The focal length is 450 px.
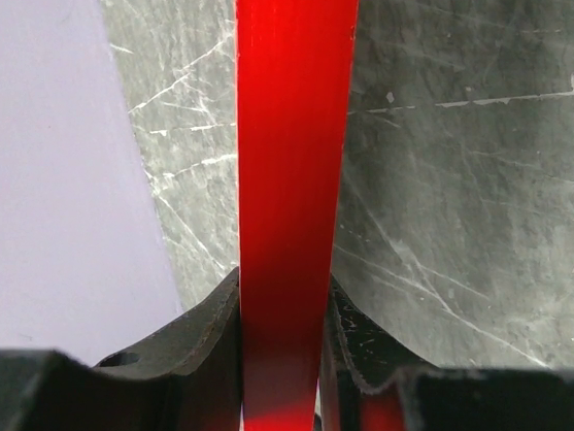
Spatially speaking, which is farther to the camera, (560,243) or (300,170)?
(560,243)

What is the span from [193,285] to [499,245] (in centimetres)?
48.2

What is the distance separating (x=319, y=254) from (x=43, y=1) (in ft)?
2.087

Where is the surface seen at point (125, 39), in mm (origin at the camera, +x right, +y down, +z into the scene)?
(-209, -228, 591)

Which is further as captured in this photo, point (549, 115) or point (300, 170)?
point (549, 115)

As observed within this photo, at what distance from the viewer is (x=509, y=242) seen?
0.965 feet

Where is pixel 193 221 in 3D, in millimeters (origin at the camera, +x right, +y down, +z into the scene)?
(-127, 8, 613)

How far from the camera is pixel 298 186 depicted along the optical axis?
0.085 m

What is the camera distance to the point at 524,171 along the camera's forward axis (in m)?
0.274

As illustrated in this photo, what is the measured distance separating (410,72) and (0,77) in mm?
497

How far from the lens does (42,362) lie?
3.5 cm

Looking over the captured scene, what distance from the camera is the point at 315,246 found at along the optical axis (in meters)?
0.093

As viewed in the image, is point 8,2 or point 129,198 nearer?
point 8,2

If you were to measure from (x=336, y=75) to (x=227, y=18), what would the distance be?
40.1 cm

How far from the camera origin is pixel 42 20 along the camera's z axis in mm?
575

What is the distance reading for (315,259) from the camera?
0.095 meters

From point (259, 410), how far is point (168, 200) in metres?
0.556

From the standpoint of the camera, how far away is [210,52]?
1.535ft

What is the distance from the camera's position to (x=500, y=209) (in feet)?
0.958

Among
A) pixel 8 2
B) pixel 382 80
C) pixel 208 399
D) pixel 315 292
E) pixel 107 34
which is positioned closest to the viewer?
pixel 208 399

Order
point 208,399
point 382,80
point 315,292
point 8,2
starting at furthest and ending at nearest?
point 8,2
point 382,80
point 315,292
point 208,399

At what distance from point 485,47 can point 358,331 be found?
0.243 m

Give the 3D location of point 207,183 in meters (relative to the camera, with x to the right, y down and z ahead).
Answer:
(-0.097, -0.040, 0.555)
